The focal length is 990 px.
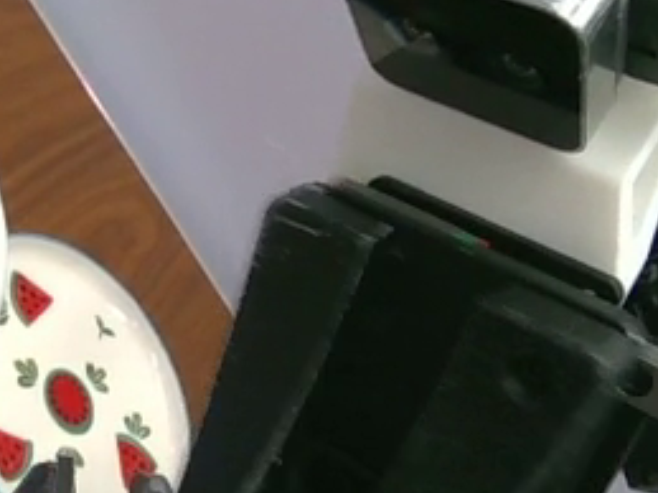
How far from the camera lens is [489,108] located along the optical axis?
0.175 meters

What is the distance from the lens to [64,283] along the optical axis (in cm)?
62.1

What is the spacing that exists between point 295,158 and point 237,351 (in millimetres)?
644

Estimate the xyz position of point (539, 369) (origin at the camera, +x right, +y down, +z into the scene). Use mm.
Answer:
(33, 20, 163)

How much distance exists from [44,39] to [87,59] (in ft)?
0.297

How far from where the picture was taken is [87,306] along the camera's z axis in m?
0.633

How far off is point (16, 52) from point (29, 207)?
0.458 ft

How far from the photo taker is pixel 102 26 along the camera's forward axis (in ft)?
2.703

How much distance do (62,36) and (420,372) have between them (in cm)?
73.8

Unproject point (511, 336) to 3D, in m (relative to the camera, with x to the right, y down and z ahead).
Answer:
(0.028, 0.015, 0.163)

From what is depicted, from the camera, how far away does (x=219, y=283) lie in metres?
0.867

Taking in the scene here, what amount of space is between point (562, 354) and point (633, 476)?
0.478 feet

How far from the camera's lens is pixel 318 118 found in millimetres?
803

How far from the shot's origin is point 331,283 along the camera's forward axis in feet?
0.571

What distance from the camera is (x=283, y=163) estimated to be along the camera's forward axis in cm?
82.2

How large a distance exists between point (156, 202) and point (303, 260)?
2.046ft

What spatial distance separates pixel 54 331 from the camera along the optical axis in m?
0.595

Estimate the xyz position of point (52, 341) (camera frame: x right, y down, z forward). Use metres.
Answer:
(-0.169, 0.058, 0.588)
